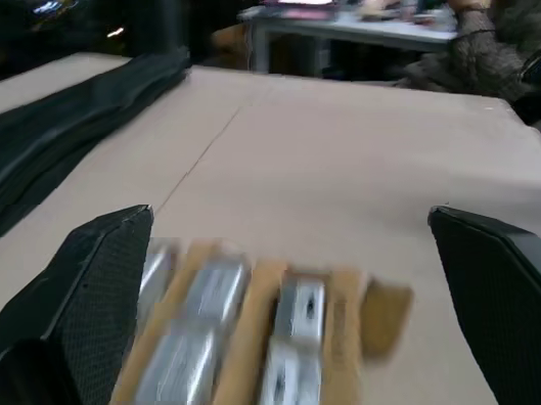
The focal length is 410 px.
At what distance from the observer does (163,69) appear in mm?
580

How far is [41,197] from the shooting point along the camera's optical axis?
13.44 inches

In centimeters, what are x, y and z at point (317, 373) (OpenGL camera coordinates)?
(1.9, -7.1, -16.9)

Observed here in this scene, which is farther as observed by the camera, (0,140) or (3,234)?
(0,140)

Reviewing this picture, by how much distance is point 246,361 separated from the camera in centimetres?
18.3

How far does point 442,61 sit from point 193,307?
102.2cm

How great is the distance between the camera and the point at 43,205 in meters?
0.338

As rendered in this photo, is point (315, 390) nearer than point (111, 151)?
Yes

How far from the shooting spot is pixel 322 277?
229 millimetres

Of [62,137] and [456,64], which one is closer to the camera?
[62,137]

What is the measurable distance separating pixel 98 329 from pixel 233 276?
0.149m

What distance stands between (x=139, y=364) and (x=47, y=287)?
12.5cm

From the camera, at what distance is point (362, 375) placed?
223 mm

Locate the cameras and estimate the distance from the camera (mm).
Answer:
(213, 301), 199 mm

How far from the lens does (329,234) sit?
32.6 cm

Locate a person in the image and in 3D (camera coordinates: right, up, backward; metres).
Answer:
(499, 25), at (0.543, 0.422, -0.955)

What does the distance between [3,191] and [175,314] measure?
20.3cm

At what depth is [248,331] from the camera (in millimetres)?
197

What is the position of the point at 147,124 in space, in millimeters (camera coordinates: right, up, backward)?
(-153, 98, -495)
